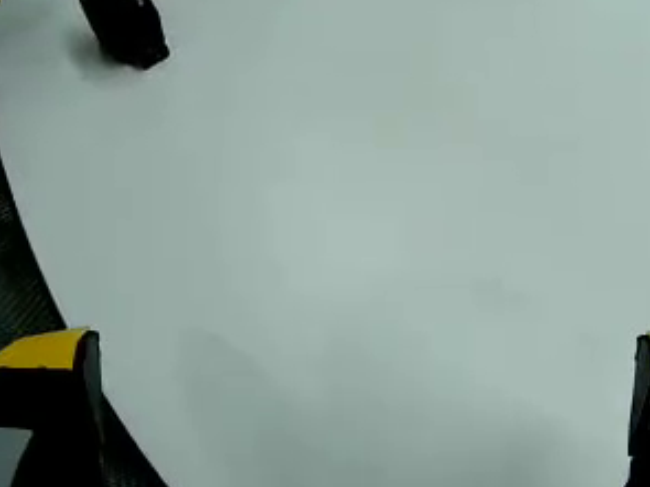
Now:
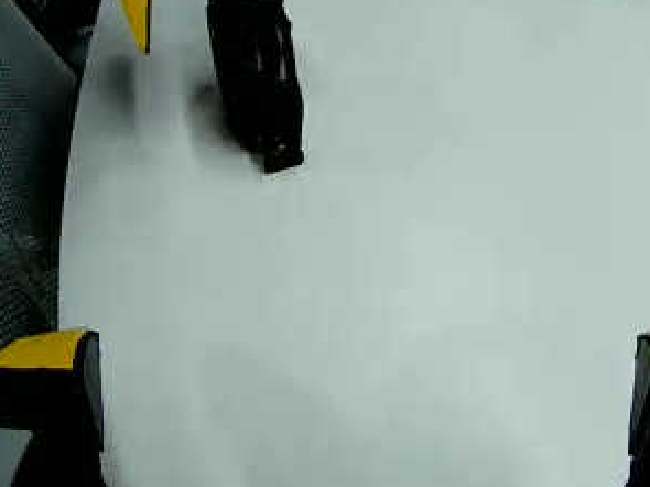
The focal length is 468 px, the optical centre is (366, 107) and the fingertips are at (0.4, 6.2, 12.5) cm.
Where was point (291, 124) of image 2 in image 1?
[155, 32]
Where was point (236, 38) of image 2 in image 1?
out of view
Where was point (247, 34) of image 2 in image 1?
out of view
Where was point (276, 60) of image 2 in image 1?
out of view
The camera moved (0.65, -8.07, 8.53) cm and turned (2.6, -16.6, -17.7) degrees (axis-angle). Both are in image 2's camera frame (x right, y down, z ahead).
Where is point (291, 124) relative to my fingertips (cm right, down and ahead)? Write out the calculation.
In image 1: (155, 32)
Lens distortion: too large to triangulate
Estimated depth ≈ 26.3 cm
Right of the camera = (x - centre x) × depth / focal length = (291 - 366) × 26.3 / 468 = -4.2 cm
Down from the camera = (y - centre y) × depth / focal length = (124 - 107) × 26.3 / 468 = 1.0 cm
Offset = (right, down, depth) - fingertips = (-4.2, 1.0, 26.3) - (0.4, 6.2, 12.5) = (-4.6, -5.2, 13.8) cm
If I closed now, would that point be between the fingertips? no
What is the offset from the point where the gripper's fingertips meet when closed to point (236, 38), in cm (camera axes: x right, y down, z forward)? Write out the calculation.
In image 1: out of view, so can't triangulate
Estimated depth ≈ 25.3 cm
Right of the camera ≈ -7.2 cm
Down from the camera ≈ -3.8 cm
Offset = (right, down, depth) - fingertips = (-7.2, -3.8, 25.3) - (0.4, 6.2, 12.5) = (-7.6, -10.0, 12.8) cm
If I closed now, would that point be between the fingertips? no
